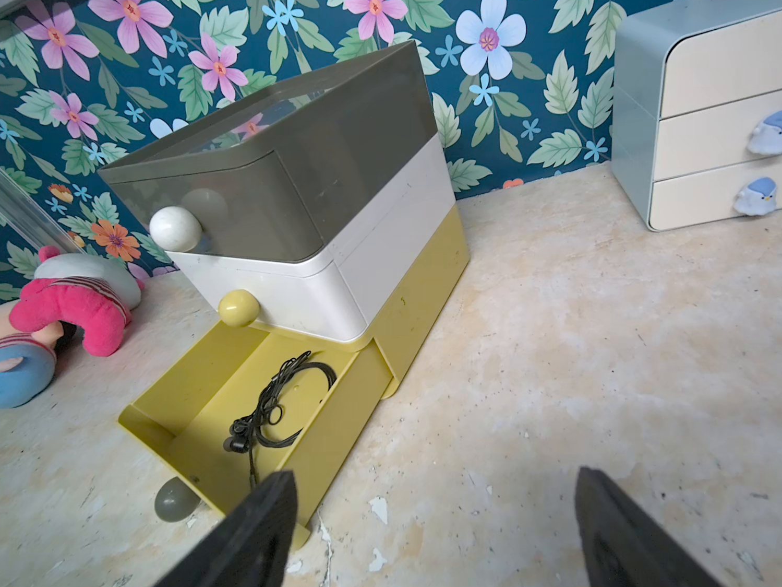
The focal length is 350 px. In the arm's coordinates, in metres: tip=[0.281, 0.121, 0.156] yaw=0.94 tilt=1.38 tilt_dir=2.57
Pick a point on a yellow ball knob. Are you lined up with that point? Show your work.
Yellow ball knob: at (237, 307)
Where the gripper would land if it went straight down: below the picture
Error right in the picture ≈ -0.166 m
Error up in the picture ≈ 0.163 m
Picture right, in the arm's axes = (cos(yaw), sin(yaw)) = (cos(0.94), sin(0.94)) = (0.590, 0.808)
Picture up, in the arm's axes = (-sin(yaw), cos(yaw)) = (-0.808, 0.590)
Move = error right × picture right + error up × picture up = -0.166 × (0.590, 0.808) + 0.163 × (-0.808, 0.590) = (-0.230, -0.038) m
New position = tip + move = (0.281, 0.121) + (-0.230, -0.038) = (0.051, 0.083) m
Length of the move = √((-0.230)² + (-0.038)²) = 0.233 m
Lined up (within 0.02 m)? 0.233 ≥ 0.02, so no
